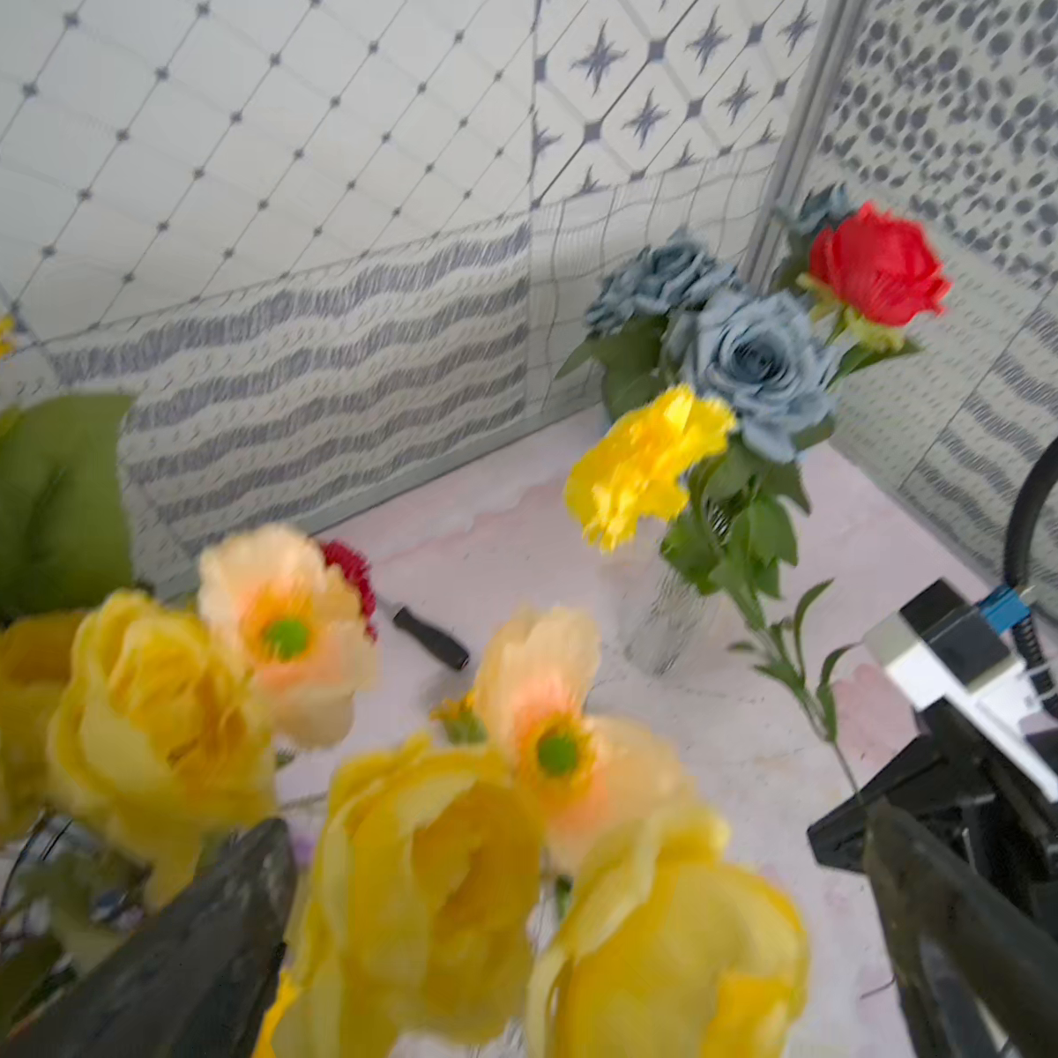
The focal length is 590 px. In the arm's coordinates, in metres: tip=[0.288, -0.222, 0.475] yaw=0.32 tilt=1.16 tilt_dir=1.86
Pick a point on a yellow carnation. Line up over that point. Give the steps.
Yellow carnation: at (627, 475)
Where the gripper would land: (571, 886)
Error right in the image ~ 0.023 m
Error up in the image ~ 0.138 m
Image right, in the arm's axes = (cos(yaw), sin(yaw)) = (cos(0.32), sin(0.32)) = (0.949, 0.315)
Image up, in the arm's axes = (-sin(yaw), cos(yaw)) = (-0.315, 0.949)
Move = error right * image right + error up * image up = 0.023 * (0.949, 0.315) + 0.138 * (-0.315, 0.949) = (-0.022, 0.138) m
Goal = tip + move = (0.288, -0.222) + (-0.022, 0.138) = (0.266, -0.084) m
Distance to move = sqrt((-0.022)**2 + 0.138**2) = 0.140 m
Already lined up (within 0.02 m)? 0.140 >= 0.02, so no
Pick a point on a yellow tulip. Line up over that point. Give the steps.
Yellow tulip: at (163, 769)
Where the gripper would land: (571, 886)
Error right in the image ~ -0.088 m
Error up in the image ~ 0.020 m
Image right, in the arm's axes = (cos(yaw), sin(yaw)) = (cos(0.32), sin(0.32)) = (0.949, 0.315)
Image up, in the arm's axes = (-sin(yaw), cos(yaw)) = (-0.315, 0.949)
Move = error right * image right + error up * image up = -0.088 * (0.949, 0.315) + 0.020 * (-0.315, 0.949) = (-0.090, -0.009) m
Goal = tip + move = (0.288, -0.222) + (-0.090, -0.009) = (0.198, -0.231) m
Distance to move = sqrt((-0.090)**2 + (-0.009)**2) = 0.090 m
Already lined up (within 0.02 m)? 0.090 >= 0.02, so no
